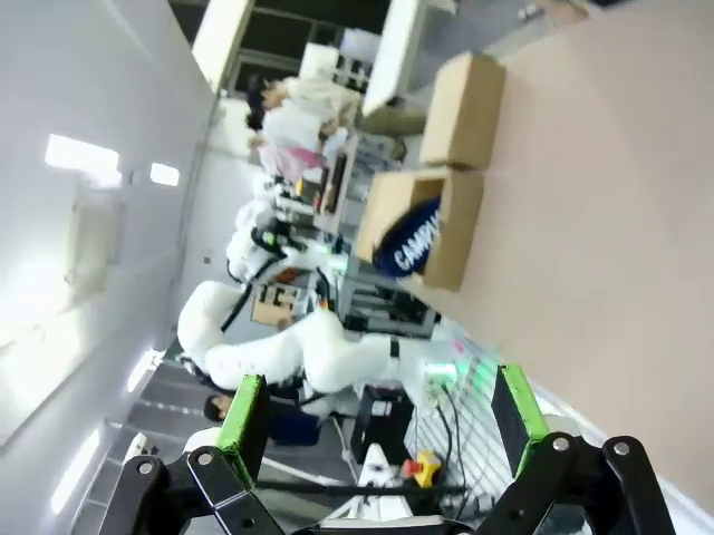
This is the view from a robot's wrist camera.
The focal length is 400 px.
Q: Of point x=301, y=352 and point x=349, y=39, which is a longer way from the camera?
A: point x=349, y=39
Q: the camera and point x=547, y=268 less than 90 cm apart? Return a boolean.
A: true
Q: In three-dimensional space, how far apart are point x=81, y=96 and point x=630, y=136 in centimetres? No need to be exact.
A: 276
Q: Estimate how far from the lens point x=81, y=96 is. Answer in centimetres. No need to be exact.
A: 198
Q: How far back from the lens is point x=466, y=463 in centimetres? No need to be exact.
A: 88
Q: How far is point x=71, y=352 from point x=547, y=268 in centimetres? No need to be exact.
A: 315
Q: If you measured from the camera, would point x=630, y=136 or point x=71, y=352 be closer?
A: point x=630, y=136
